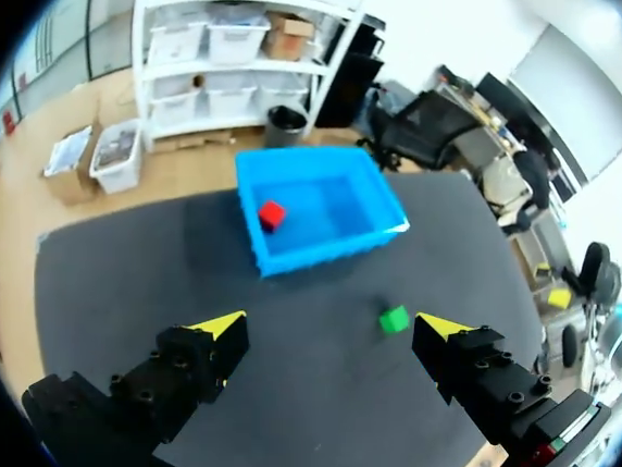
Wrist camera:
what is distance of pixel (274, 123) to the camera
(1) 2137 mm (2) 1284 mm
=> (2) 1284 mm
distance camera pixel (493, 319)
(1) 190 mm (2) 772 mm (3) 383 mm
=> (3) 383 mm
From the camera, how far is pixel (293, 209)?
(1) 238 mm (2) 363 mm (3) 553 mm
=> (2) 363 mm
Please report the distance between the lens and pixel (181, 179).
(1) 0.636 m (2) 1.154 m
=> (2) 1.154 m
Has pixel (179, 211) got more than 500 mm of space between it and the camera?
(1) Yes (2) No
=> (2) No
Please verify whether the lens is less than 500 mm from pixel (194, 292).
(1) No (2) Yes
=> (2) Yes
